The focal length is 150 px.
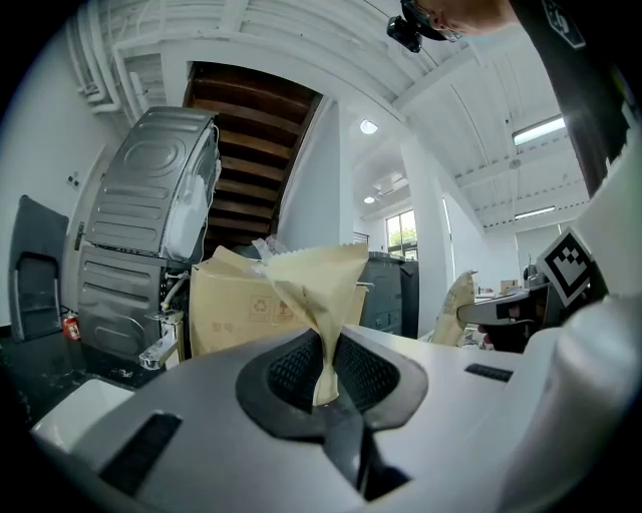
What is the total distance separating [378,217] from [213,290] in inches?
175.18

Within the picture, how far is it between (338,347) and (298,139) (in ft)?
5.812

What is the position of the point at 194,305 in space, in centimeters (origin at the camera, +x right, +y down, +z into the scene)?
(-31.6, 12.6, 29.9)

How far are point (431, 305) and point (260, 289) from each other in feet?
4.185

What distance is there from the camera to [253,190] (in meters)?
1.657

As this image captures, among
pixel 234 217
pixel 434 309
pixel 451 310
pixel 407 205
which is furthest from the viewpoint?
pixel 407 205

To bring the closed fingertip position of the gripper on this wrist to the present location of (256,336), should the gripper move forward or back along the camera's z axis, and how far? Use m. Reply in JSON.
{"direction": "forward", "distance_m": 0.240}

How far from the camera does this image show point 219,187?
146.3 cm

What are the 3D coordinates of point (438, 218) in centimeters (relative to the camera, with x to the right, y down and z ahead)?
(96.5, -29.5, 106.1)

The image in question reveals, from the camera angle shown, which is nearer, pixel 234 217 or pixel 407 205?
pixel 234 217

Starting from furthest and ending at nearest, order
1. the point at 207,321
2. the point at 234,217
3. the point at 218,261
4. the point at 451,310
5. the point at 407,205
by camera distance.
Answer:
the point at 407,205 → the point at 234,217 → the point at 218,261 → the point at 207,321 → the point at 451,310

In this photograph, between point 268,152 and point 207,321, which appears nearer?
point 207,321

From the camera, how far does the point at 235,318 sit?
0.332 m

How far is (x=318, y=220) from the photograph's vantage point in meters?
1.052

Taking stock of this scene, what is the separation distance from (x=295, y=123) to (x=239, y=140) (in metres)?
0.596

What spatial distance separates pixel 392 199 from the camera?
3625 mm

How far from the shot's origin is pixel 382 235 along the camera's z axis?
412.3 centimetres

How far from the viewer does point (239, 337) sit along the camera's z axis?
33.2 cm

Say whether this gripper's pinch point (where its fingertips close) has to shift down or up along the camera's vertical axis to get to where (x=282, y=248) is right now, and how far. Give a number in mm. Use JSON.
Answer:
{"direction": "up", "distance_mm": 74}

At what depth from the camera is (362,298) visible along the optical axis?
50.4 centimetres

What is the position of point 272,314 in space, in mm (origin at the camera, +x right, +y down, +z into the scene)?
(-130, 156, 369)

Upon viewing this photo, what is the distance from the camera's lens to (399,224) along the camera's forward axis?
12.757 ft

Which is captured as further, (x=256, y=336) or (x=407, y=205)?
(x=407, y=205)

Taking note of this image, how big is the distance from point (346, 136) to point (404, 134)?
891mm

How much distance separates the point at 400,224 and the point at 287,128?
3.658m

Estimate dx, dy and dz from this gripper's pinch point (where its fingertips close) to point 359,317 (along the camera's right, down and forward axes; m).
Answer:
(0.123, 0.168, 0.393)

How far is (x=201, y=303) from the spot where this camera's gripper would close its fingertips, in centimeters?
36.6
